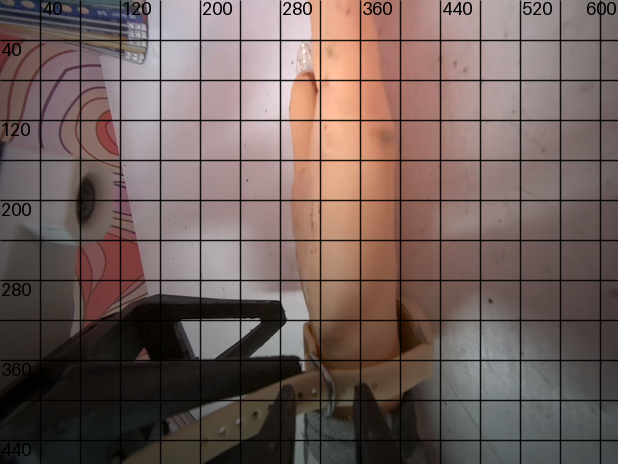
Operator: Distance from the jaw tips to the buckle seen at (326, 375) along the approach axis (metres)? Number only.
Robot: 0.011
